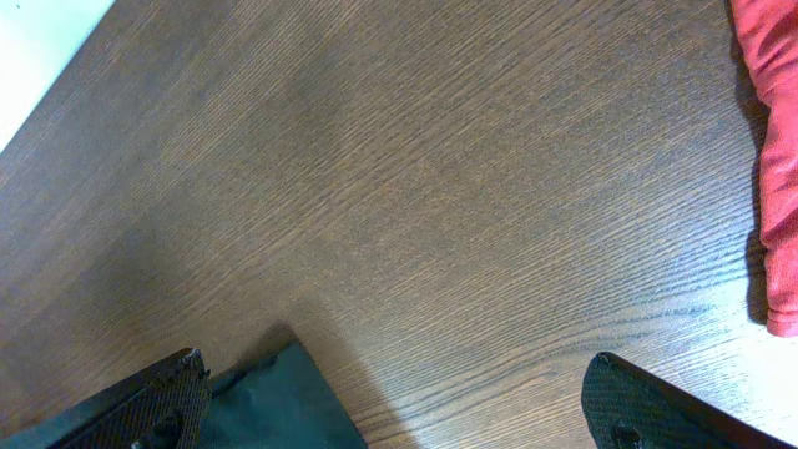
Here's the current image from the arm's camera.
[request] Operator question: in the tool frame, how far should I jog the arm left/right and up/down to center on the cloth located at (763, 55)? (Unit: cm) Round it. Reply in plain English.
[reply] The in-plane displacement from the gripper axis to the cloth located at (763, 55) amounts to 18 cm to the right and 6 cm up.
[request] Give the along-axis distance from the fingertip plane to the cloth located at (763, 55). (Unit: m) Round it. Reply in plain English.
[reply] Along the gripper's pointing direction, the cloth located at (763, 55) lies ahead of the fingertips by 0.15 m.
